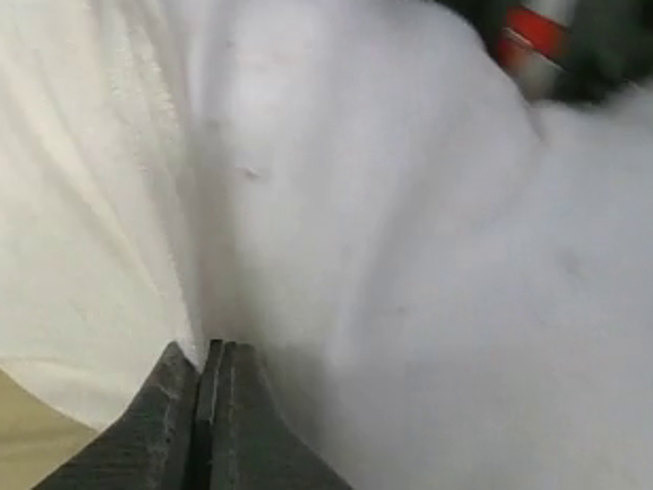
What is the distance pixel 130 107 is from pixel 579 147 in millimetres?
84

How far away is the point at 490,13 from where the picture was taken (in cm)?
18.3

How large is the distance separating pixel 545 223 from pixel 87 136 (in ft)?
0.29

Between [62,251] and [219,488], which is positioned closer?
[219,488]

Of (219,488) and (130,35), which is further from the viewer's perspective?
(130,35)

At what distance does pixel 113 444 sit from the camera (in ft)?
0.32

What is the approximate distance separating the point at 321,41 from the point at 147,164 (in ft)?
0.13

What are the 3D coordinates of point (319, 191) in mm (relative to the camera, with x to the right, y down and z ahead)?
(-2, -9, 163)

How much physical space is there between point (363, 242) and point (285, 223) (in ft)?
0.05

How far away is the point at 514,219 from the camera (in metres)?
0.17

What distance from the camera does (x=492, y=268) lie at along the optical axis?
0.17 meters

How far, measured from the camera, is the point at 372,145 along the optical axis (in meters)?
0.16

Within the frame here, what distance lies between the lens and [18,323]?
0.19 meters

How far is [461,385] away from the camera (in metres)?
0.17

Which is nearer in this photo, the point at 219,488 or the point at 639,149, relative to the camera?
the point at 219,488

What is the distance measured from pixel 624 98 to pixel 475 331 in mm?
56

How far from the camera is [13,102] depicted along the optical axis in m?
0.18

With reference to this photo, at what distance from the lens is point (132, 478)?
87 mm

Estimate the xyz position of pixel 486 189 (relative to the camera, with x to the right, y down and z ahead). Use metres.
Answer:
(0.029, -0.010, 0.170)

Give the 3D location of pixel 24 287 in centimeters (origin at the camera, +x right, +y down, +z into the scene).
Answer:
(-6.3, 0.9, 18.7)
